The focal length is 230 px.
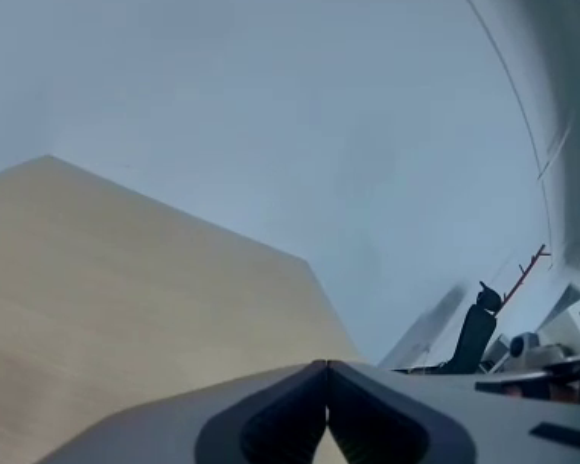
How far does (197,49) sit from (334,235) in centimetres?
81.1

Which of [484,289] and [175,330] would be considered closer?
[175,330]

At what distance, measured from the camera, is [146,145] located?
642mm

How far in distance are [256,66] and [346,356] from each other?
0.85 m

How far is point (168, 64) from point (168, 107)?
12.5 cm

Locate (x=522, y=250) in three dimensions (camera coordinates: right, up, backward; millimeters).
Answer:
(2261, -148, -1575)

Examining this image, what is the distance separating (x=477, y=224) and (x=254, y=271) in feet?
4.59

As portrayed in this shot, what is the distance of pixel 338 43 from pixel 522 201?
5.856 feet

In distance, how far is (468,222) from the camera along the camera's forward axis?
45.27 inches

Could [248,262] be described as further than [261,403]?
Yes

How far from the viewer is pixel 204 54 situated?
574mm

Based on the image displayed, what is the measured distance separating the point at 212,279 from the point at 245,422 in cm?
50.1

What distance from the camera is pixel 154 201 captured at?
0.70 meters

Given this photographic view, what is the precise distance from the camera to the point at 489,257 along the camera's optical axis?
4.577 ft

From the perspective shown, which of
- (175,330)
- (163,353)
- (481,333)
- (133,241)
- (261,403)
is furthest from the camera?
(481,333)

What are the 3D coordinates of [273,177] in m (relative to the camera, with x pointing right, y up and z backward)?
(-0.059, 0.188, -0.786)

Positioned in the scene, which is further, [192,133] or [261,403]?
[192,133]

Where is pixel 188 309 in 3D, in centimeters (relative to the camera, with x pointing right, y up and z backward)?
(-19.2, -14.1, -40.2)

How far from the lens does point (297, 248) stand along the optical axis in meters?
0.93

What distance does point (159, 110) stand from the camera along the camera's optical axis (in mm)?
611

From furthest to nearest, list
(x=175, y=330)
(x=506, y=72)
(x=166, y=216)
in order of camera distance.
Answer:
(x=506, y=72) → (x=166, y=216) → (x=175, y=330)

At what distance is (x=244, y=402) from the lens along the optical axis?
0.07 m

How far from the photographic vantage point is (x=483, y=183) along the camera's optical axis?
104.9 cm
